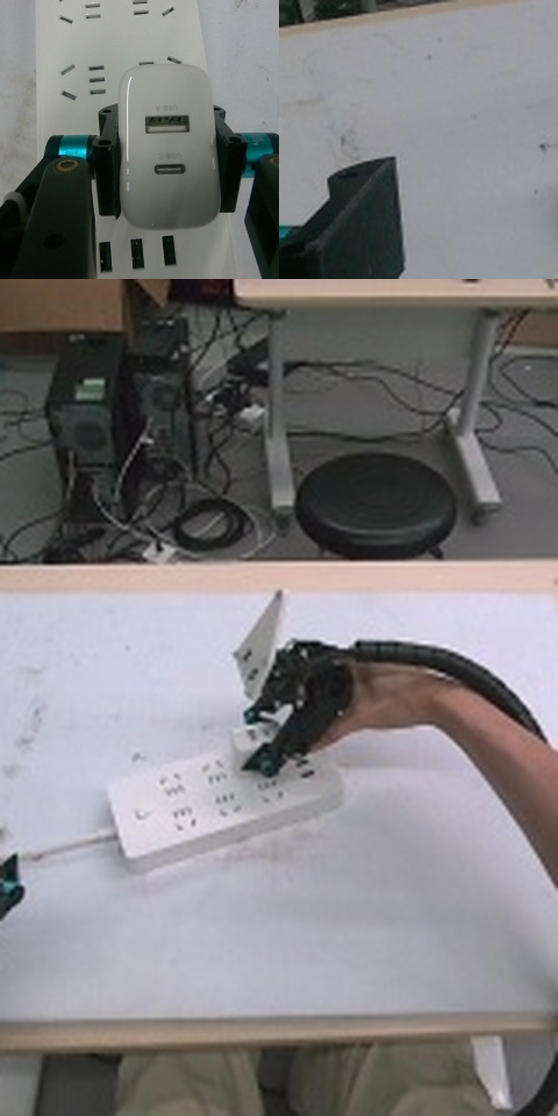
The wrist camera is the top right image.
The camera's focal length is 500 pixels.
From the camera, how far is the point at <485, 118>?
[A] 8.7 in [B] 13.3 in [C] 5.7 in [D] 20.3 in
B
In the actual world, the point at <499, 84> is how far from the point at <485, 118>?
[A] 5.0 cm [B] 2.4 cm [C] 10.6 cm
A
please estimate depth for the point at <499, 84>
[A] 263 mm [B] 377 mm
B
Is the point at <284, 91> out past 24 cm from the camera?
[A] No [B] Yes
B
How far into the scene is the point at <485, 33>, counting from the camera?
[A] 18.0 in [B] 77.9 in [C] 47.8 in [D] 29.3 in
A
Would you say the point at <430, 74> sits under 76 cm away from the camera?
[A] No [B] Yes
B
